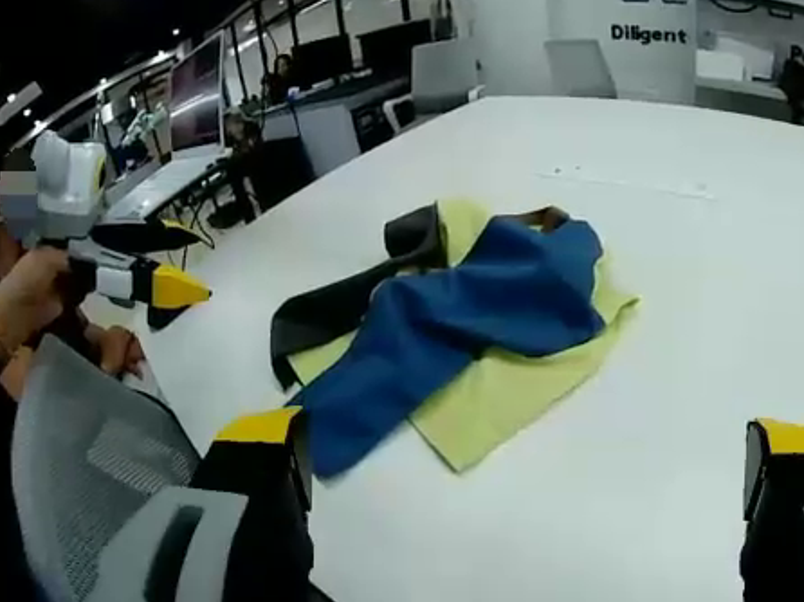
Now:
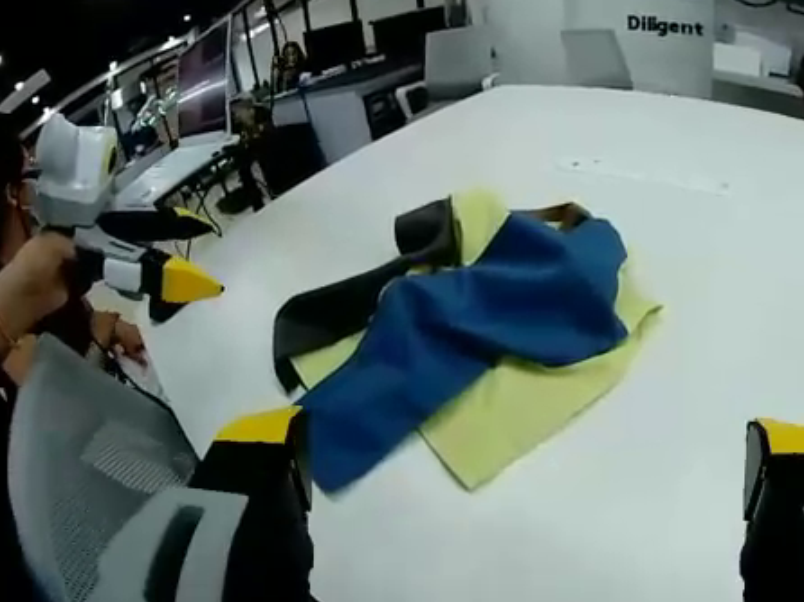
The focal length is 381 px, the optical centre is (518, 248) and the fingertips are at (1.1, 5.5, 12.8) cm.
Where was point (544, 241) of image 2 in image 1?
[524, 242]
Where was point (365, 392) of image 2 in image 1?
[359, 385]
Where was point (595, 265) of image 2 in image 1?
[572, 262]
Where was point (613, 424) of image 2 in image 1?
[593, 409]
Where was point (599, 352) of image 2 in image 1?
[578, 343]
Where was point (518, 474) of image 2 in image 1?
[503, 458]
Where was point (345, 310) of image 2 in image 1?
[338, 310]
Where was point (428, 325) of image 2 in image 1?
[417, 322]
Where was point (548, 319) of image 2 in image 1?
[530, 314]
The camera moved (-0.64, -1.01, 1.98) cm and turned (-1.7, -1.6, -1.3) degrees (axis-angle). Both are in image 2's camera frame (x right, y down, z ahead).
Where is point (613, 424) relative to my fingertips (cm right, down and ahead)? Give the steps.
Same point in image 1: (593, 409)
Lens distortion: too large to triangulate
Depth ≈ 22.6 cm
Right of the camera ≈ 6.2 cm
Down from the camera ≈ 11.6 cm
Offset = (right, down, depth) - fingertips = (6.2, 11.6, 22.6) - (1.1, 5.5, 12.8) = (5.1, 6.1, 9.8) cm
Would the fingertips close on that exact spot? no
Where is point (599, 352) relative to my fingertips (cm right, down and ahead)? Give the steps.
Same point in image 1: (578, 343)
Lens distortion: too large to triangulate
Depth ≈ 26.7 cm
Right of the camera ≈ 5.9 cm
Down from the camera ≈ 7.6 cm
Offset = (right, down, depth) - fingertips = (5.9, 7.6, 26.7) - (1.1, 5.5, 12.8) = (4.8, 2.1, 13.9) cm
Would the fingertips close on that exact spot? no
